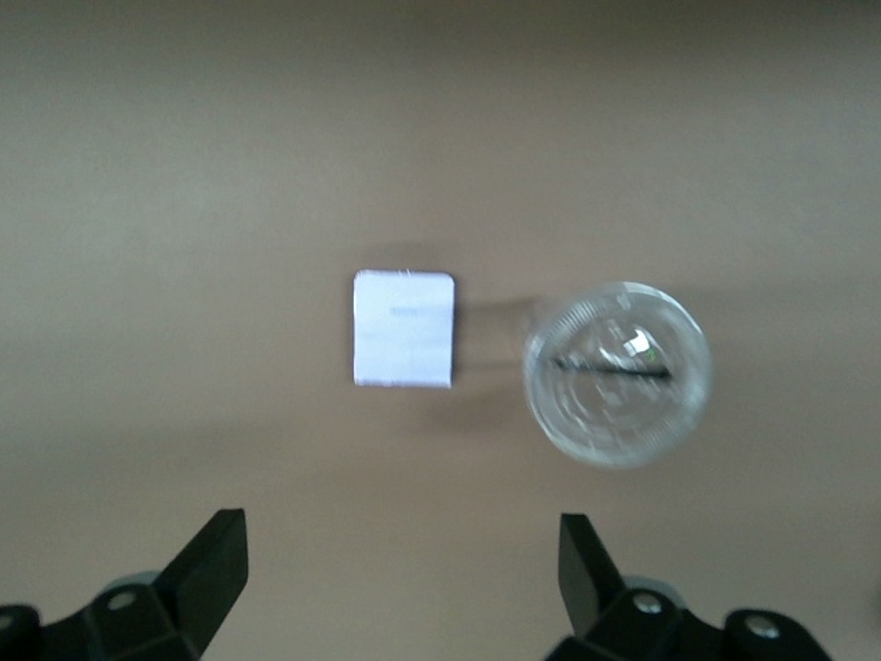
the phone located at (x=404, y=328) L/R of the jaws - left
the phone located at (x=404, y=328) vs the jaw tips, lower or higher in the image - higher
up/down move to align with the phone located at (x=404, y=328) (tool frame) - up by 0.034 m
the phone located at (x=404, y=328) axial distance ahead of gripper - 0.255 m
